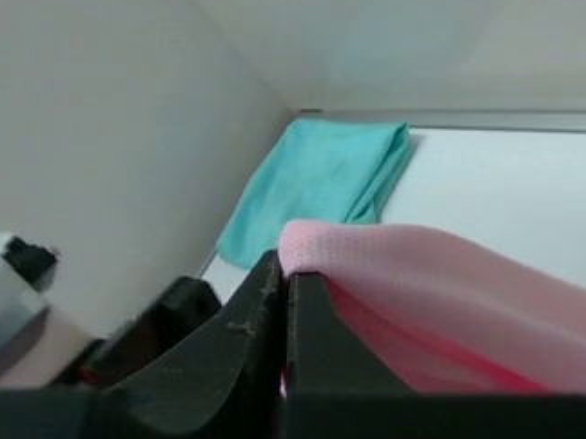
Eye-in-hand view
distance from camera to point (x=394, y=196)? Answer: around 32 in
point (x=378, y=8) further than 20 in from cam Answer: yes
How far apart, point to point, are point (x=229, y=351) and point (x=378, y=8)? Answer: around 28 in
